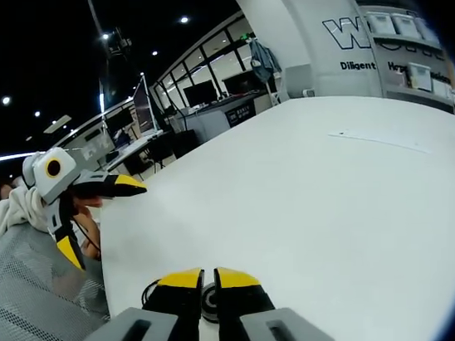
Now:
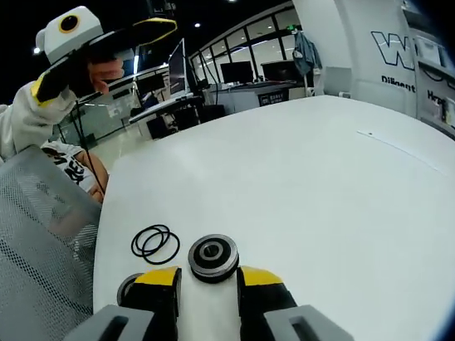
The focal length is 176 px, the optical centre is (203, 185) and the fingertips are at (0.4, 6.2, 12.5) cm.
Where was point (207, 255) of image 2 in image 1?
[211, 302]
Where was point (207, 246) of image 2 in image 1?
[210, 295]
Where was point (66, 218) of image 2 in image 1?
[66, 275]
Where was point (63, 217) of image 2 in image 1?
[63, 275]
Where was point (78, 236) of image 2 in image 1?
[82, 291]
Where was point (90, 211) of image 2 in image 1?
[87, 265]
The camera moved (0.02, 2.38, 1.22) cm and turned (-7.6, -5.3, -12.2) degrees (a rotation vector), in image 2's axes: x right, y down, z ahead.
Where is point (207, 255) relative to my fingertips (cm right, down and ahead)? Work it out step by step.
In image 1: (211, 302)
Lens distortion: too large to triangulate
Depth by eye ≈ 13.4 cm
Right of the camera ≈ 0.3 cm
Down from the camera ≈ 5.7 cm
Offset = (right, down, depth) - fingertips = (0.3, 5.7, 13.4) - (0.4, 6.2, 12.5) = (-0.1, -0.5, 0.9) cm
Between the fingers? maybe
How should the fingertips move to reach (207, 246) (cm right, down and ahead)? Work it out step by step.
In image 1: (210, 295)
Lens distortion: too large to triangulate
Depth by eye ≈ 14.0 cm
Right of the camera ≈ 0.3 cm
Down from the camera ≈ 5.1 cm
Offset = (right, down, depth) - fingertips = (0.3, 5.1, 14.0) - (0.4, 6.2, 12.5) = (-0.1, -1.1, 1.5) cm
Between the fingers? maybe
